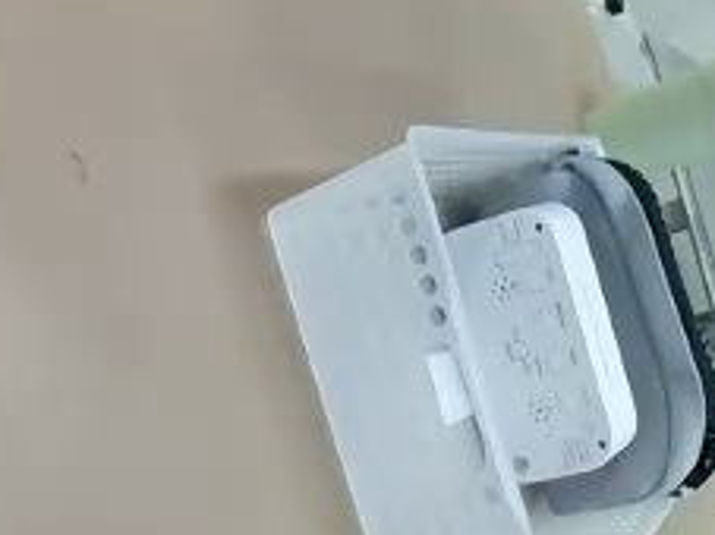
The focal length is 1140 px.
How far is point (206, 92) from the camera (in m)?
0.430
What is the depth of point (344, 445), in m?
0.460
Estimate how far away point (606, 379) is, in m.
0.569
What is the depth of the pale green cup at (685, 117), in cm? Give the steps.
Actual span ≈ 7.2 cm
Edges: (672, 78), (701, 161)
Span in the image = √((701 - 672)² + (161 - 78)²) = 88 px
Depth = focal length × actual span / span in the image = 1140 × 7.2 / 88 = 93.3 cm
